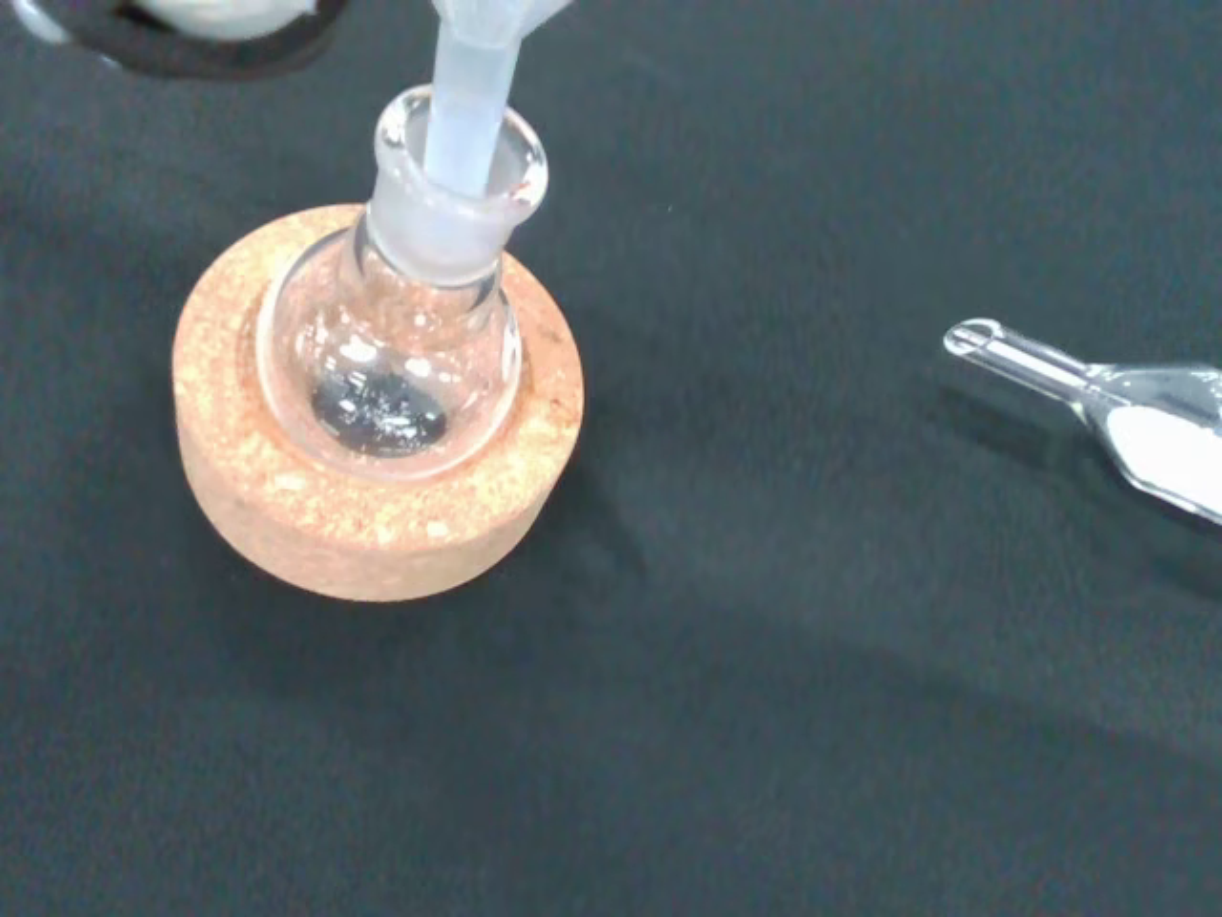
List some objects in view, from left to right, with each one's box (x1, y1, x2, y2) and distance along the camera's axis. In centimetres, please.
- cork ring stand: [172, 204, 584, 602]; 20.9 cm
- round-bottom glass flask: [256, 86, 548, 480]; 20.8 cm
- clear glass tube: [943, 319, 1222, 523]; 30.7 cm

